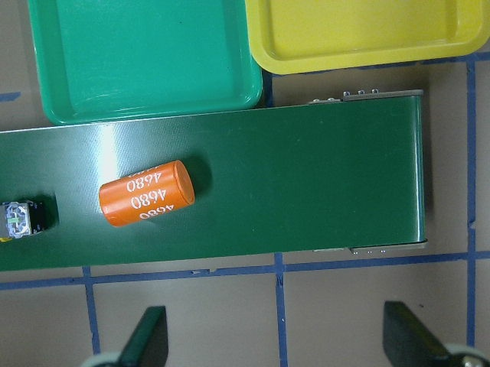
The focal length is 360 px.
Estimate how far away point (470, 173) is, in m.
0.425
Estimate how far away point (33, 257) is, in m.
0.380
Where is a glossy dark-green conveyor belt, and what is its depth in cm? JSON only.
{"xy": [310, 176], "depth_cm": 36.2}
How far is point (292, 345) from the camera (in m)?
0.459
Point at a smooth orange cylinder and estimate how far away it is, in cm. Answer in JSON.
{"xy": [158, 190], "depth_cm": 33.8}
